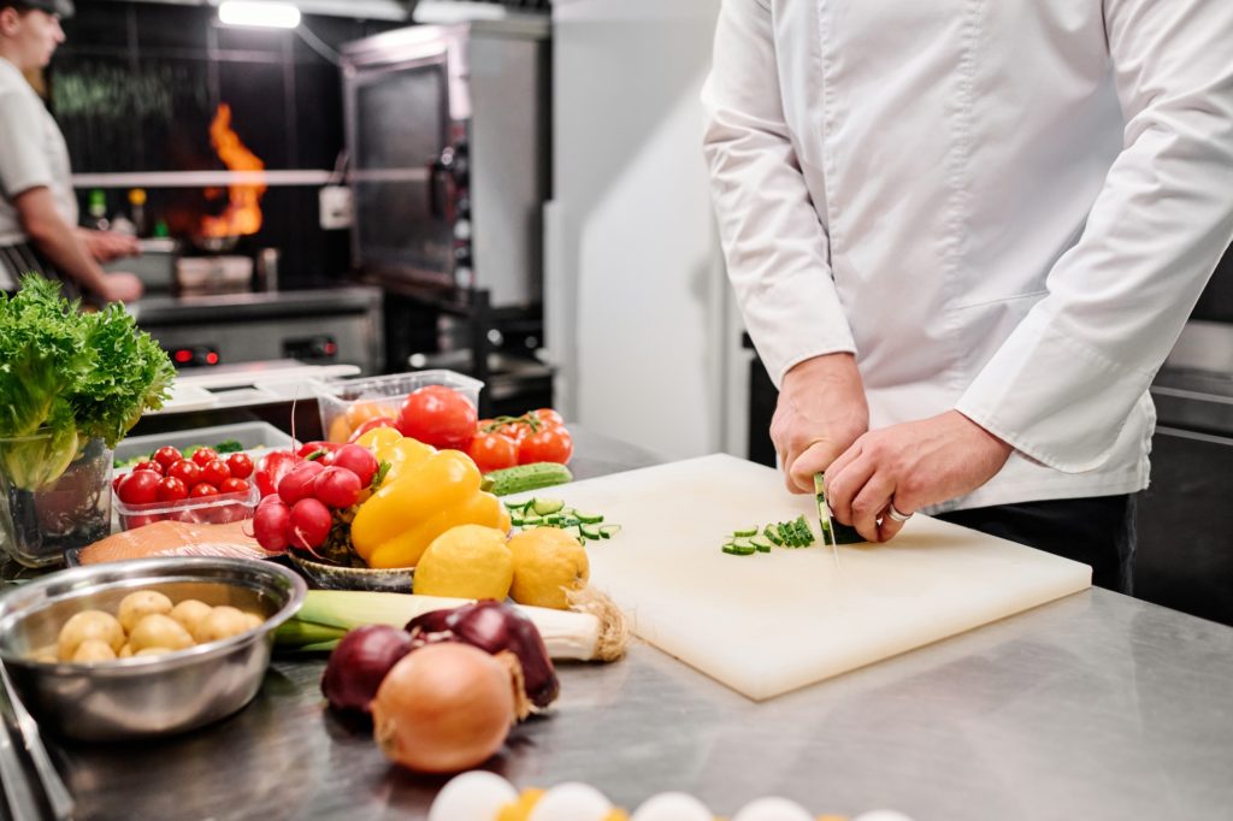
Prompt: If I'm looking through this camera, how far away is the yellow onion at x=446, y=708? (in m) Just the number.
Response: 0.97

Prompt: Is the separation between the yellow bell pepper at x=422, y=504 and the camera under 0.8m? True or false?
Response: false

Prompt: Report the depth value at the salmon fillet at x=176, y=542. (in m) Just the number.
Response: 1.26

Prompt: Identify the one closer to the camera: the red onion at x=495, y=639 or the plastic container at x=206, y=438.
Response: red onion

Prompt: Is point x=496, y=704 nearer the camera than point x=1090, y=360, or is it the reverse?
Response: point x=496, y=704

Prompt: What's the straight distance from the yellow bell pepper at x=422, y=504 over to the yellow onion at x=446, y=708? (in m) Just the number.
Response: 0.25

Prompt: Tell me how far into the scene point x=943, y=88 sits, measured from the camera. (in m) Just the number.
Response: 1.42

